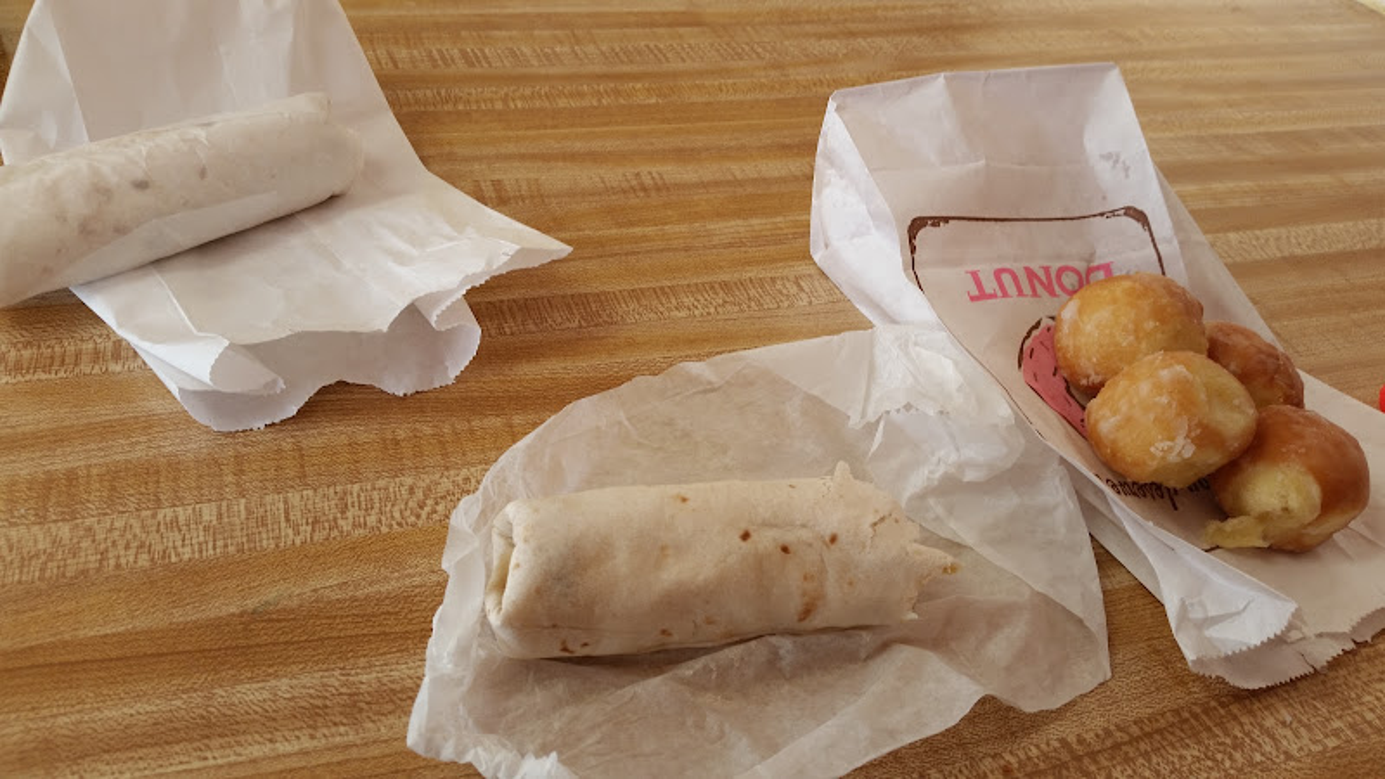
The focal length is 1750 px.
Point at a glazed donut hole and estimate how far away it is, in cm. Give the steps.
Pixel: (1171, 419)
Edges: (1088, 430), (1254, 409)
Size in the image = √((1254 − 1088)² + (430 − 409)²) = 167 px
Real size ≈ 5.0 cm
Depth = focal length × real size ÷ size in the image = 1750 × 5.0 ÷ 167 = 52.4 cm
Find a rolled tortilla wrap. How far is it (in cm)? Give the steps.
Pixel: (702, 565)
Edges: (487, 585), (951, 558)
Size in the image = √((951 − 487)² + (585 − 558)²) = 465 px
Real size ≈ 12.6 cm
Depth = focal length × real size ÷ size in the image = 1750 × 12.6 ÷ 465 = 47.4 cm
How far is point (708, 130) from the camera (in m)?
0.720
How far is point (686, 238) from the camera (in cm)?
64.5
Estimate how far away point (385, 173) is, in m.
0.636
